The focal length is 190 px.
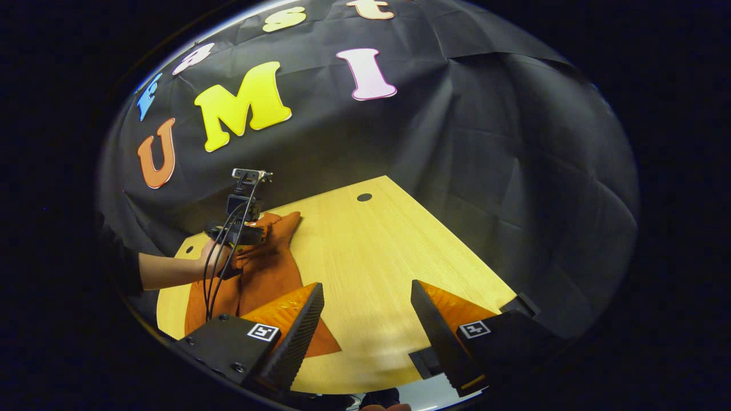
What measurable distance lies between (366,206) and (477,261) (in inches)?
15.38

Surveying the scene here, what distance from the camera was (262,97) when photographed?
16.89 inches

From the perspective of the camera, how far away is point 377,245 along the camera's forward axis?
1.425 feet

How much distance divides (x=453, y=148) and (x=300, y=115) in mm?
633

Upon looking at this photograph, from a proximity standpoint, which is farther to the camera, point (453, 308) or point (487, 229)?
point (487, 229)

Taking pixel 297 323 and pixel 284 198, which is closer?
pixel 297 323

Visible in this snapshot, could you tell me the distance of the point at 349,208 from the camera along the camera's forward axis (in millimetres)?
609

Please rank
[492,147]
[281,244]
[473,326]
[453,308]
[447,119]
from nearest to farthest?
[473,326], [453,308], [281,244], [492,147], [447,119]

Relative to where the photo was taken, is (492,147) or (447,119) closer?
(492,147)

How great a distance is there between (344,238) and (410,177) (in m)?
0.481

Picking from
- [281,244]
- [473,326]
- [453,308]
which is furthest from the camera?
[281,244]

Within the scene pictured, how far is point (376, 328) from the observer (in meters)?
0.248

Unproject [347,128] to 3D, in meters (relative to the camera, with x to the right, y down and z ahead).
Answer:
(-0.070, -0.333, 0.595)

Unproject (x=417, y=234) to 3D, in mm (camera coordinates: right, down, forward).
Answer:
(125, 69, 440)

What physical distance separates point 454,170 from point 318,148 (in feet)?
1.934

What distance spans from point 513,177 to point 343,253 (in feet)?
2.133

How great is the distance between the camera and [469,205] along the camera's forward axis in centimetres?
74.6

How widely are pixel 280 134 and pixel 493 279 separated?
74.6 cm

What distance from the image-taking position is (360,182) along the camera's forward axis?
2.549 feet

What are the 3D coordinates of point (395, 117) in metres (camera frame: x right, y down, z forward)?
(0.110, -0.408, 0.616)

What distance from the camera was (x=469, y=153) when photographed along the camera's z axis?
0.642 meters

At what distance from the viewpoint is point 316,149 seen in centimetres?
60.9

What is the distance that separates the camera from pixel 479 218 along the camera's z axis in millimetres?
717
